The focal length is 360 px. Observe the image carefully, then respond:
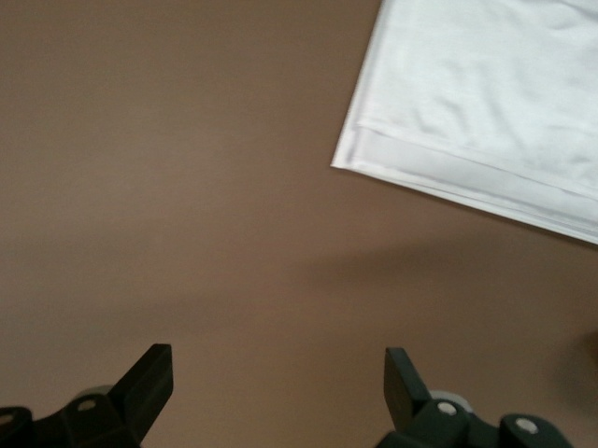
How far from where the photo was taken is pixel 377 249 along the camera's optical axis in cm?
35.3

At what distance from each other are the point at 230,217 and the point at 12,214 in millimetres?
217

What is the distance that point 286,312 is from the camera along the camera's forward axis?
36.6cm

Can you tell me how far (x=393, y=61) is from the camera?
323 millimetres

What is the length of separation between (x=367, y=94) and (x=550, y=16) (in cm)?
17.1

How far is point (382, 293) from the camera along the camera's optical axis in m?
0.36

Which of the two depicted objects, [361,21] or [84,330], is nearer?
[361,21]

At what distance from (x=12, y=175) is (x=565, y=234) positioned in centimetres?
54.0

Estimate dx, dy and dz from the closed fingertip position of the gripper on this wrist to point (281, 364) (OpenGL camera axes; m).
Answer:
(-0.011, -0.080, -0.211)

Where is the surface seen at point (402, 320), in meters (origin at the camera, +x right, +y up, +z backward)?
(0.101, -0.093, -0.364)

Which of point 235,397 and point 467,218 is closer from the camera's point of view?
point 467,218

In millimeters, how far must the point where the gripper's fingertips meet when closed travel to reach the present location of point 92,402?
79

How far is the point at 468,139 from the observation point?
331 millimetres

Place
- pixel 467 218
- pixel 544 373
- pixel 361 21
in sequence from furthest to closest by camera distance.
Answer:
pixel 544 373 → pixel 467 218 → pixel 361 21

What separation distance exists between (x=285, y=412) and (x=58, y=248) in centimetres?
28.8

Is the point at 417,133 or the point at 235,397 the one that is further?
the point at 235,397

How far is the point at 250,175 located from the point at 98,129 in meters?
0.15

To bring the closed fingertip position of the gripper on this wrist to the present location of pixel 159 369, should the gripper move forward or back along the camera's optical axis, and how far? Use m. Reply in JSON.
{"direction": "back", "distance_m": 0.027}

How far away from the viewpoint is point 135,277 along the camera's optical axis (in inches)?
14.30

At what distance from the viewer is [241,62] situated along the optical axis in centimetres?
32.9

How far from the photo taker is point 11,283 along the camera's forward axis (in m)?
0.37

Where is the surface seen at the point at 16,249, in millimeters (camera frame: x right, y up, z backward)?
(-288, -22, -361)

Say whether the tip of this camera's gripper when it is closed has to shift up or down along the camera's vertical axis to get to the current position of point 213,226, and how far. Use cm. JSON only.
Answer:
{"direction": "up", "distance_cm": 6.4}

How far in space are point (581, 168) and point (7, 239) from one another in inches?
21.98

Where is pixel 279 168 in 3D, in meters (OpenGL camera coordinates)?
(-0.021, 0.056, -0.343)

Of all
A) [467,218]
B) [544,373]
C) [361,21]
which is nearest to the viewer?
[361,21]

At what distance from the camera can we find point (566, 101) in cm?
32.5
